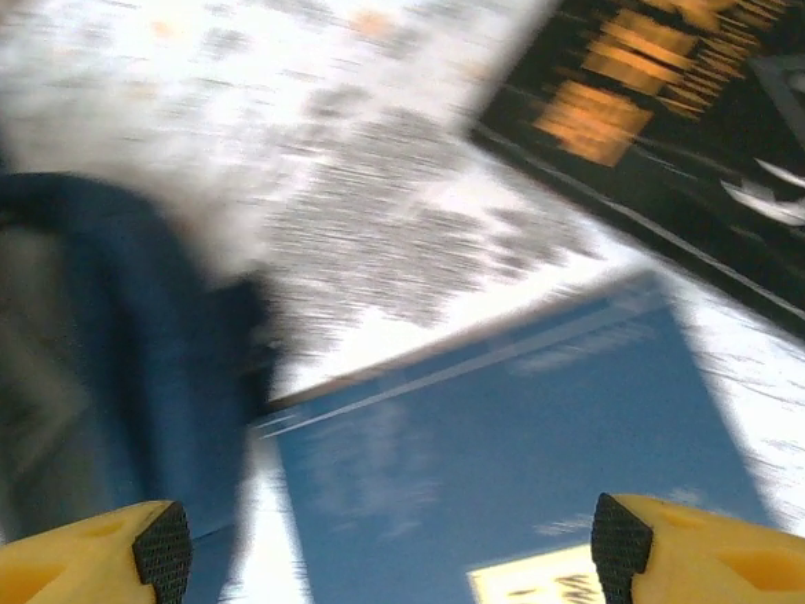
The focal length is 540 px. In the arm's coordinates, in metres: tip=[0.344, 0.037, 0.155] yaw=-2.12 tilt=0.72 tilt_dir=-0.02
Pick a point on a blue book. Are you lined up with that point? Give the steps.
Blue book: at (518, 458)
Spot straight below the gripper: (520, 458)
Error right in the picture ≈ -0.001 m
Error up in the picture ≈ 0.000 m
Picture right, in the arm's axes = (cos(yaw), sin(yaw)) = (cos(-2.12), sin(-2.12)) = (-0.522, -0.853)
Picture up, in the arm's axes = (-sin(yaw), cos(yaw)) = (0.853, -0.522)
Move = error right × picture right + error up × picture up = -0.001 × (-0.522, -0.853) + 0.000 × (0.853, -0.522) = (0.001, 0.001) m
Target = tip + move = (0.344, 0.037) + (0.001, 0.001) = (0.345, 0.038) m
Length of the move = √(0.001² + 0.001²) = 0.001 m
Lined up (within 0.02 m)? 0.001 < 0.02, so yes
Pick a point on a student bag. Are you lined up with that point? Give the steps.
Student bag: at (92, 362)
Spot straight below the gripper: (520, 458)
Error right in the picture ≈ -0.161 m
Error up in the picture ≈ 0.040 m
Picture right, in the arm's axes = (cos(yaw), sin(yaw)) = (cos(-2.12), sin(-2.12)) = (-0.522, -0.853)
Picture up, in the arm's axes = (-sin(yaw), cos(yaw)) = (0.853, -0.522)
Move = error right × picture right + error up × picture up = -0.161 × (-0.522, -0.853) + 0.040 × (0.853, -0.522) = (0.118, 0.116) m
Target = tip + move = (0.344, 0.037) + (0.118, 0.116) = (0.462, 0.153) m
Length of the move = √(0.118² + 0.116²) = 0.165 m
Lined up (within 0.02 m)? 0.165 ≥ 0.02, so no
